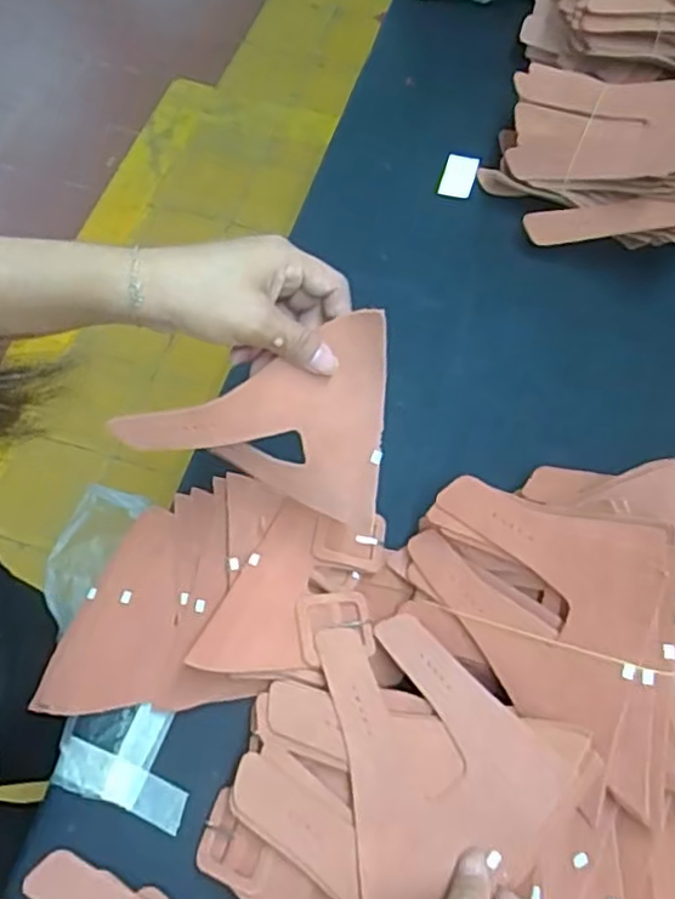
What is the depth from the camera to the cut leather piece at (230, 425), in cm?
45.6
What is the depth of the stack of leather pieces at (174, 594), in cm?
52.4
